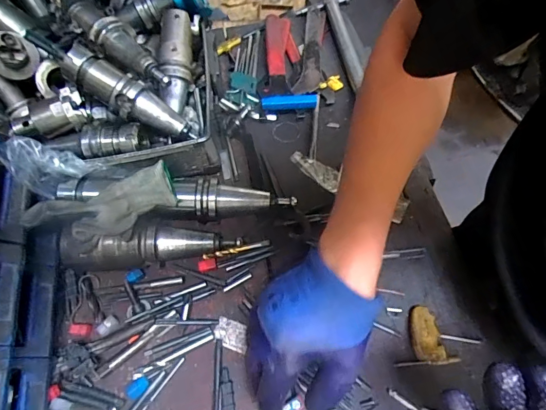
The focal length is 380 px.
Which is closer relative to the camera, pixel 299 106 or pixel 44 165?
pixel 44 165

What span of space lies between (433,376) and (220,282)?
0.261m

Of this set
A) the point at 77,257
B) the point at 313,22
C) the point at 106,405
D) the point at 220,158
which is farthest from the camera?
the point at 313,22

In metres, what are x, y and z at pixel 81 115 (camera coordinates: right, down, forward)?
(-0.246, -0.115, 0.490)

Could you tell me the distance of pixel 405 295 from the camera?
1.486 feet

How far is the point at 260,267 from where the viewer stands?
1.570ft

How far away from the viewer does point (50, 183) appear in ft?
1.587

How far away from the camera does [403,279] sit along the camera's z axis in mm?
461

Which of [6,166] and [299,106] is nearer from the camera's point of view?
[6,166]

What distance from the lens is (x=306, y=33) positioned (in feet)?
2.235

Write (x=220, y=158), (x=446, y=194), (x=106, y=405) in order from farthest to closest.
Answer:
1. (x=446, y=194)
2. (x=220, y=158)
3. (x=106, y=405)

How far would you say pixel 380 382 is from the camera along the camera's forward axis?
40.7 cm

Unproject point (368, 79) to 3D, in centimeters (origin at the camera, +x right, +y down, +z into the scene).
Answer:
(9.2, -12.1, 36.8)

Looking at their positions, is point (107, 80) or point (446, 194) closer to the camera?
point (107, 80)

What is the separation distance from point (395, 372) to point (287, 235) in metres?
0.200

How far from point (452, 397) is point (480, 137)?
4.761ft

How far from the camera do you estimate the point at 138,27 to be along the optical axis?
596mm

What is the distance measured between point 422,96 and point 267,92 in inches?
12.55

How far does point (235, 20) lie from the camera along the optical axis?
138.7 cm

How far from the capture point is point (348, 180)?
35.6cm

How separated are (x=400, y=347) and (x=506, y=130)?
4.469ft

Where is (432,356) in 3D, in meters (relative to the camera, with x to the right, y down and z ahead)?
(0.170, 0.161, 0.406)

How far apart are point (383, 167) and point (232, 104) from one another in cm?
31.4
